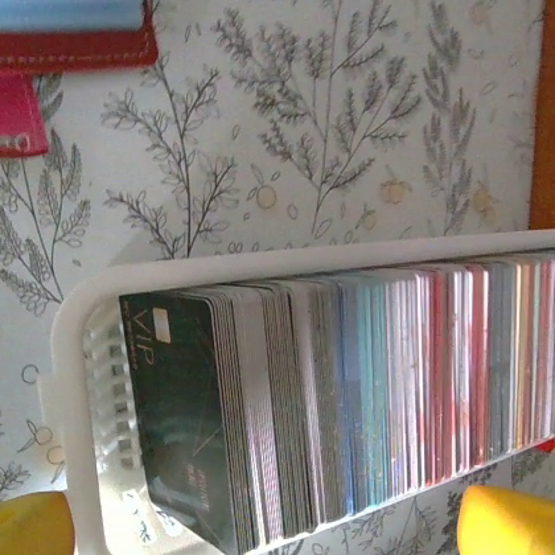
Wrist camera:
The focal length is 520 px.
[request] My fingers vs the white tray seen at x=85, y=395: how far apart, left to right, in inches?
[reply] 2.0 inches to the left.
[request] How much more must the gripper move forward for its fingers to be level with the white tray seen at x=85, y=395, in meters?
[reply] Roughly 0.055 meters.
